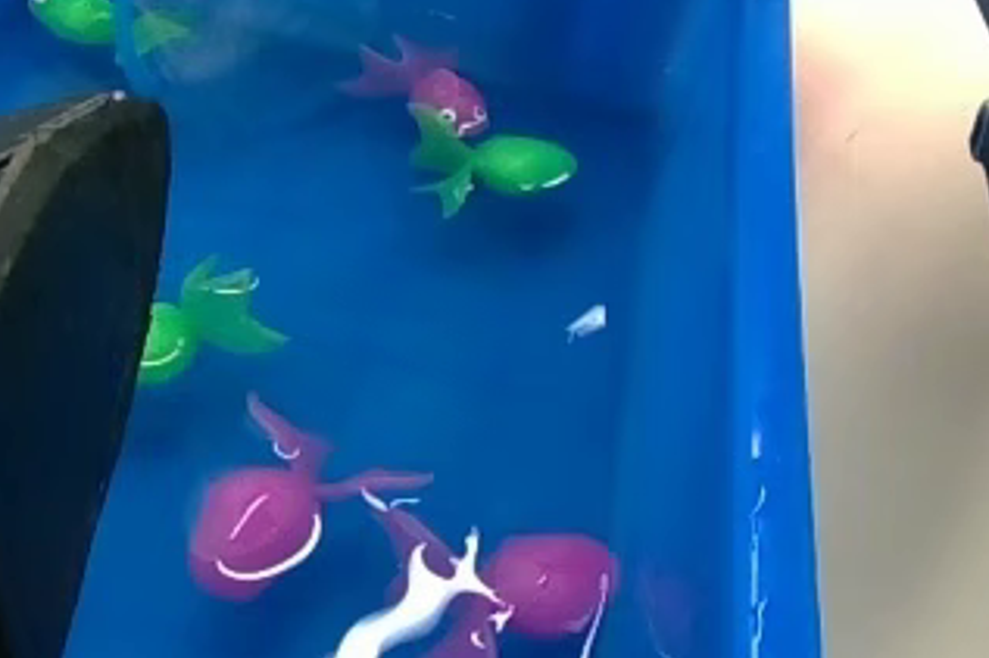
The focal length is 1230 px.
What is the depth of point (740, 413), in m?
0.160
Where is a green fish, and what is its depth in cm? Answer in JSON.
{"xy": [519, 163], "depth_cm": 27.8}
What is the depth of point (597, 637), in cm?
19.0
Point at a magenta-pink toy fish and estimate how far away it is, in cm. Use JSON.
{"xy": [422, 76], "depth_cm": 30.0}
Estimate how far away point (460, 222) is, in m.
0.273
